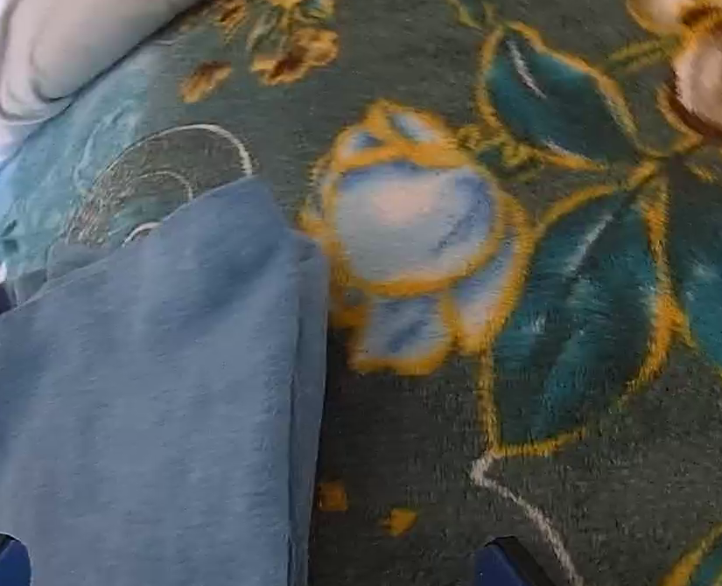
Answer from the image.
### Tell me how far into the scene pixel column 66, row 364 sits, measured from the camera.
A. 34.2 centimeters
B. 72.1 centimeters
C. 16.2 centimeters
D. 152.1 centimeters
C.

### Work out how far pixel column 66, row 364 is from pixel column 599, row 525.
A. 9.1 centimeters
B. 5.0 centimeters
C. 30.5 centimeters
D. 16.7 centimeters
D.

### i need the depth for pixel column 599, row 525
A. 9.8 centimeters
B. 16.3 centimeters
A.

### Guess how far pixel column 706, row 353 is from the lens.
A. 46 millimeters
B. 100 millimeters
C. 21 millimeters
B.

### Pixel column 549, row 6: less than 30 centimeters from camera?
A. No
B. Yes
B.

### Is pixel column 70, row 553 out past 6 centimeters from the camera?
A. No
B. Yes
B.

